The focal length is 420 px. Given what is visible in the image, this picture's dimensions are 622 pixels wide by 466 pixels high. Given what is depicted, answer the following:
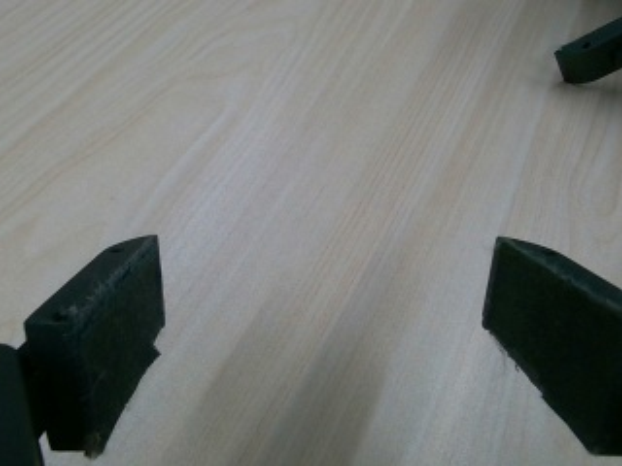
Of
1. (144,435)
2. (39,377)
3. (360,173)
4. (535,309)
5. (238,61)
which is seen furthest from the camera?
(238,61)

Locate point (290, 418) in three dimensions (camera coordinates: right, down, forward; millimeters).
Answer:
(-6, 57, 129)

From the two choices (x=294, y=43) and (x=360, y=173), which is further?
(x=294, y=43)

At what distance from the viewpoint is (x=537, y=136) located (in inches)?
7.73

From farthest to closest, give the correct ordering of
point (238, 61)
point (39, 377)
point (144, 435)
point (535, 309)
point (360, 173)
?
point (238, 61) > point (360, 173) > point (144, 435) > point (535, 309) > point (39, 377)

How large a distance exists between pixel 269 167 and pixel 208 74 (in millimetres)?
59

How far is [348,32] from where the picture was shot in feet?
0.707

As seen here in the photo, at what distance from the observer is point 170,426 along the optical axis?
0.123 m

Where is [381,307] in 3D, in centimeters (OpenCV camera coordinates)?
(2.5, 2.6, 14.9)

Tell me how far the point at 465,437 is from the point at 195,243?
11.0cm

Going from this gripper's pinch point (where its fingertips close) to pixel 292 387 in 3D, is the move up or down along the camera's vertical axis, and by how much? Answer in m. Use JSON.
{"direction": "down", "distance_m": 0.043}

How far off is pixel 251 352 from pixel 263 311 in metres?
0.014

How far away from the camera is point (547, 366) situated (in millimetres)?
81

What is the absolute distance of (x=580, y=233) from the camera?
0.570 feet

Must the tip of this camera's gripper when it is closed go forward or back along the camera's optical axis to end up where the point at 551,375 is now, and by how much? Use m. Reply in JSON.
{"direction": "back", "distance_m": 0.033}

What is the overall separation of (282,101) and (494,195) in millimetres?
99

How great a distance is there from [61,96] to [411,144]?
15.3cm

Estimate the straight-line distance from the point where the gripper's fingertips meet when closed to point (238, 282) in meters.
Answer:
0.046

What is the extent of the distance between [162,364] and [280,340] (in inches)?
1.52

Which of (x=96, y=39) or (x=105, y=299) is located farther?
(x=96, y=39)

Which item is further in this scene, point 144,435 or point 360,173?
point 360,173

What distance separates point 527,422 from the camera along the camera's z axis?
13.7 centimetres

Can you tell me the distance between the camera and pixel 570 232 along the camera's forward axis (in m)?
0.174

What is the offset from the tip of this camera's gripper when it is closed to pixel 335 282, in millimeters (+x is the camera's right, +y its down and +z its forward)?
(5, 11, 39)

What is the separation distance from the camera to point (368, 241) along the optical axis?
0.161 meters

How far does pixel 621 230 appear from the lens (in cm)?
17.7

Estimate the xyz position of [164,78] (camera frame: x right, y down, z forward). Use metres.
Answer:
(-0.067, -0.070, 0.186)
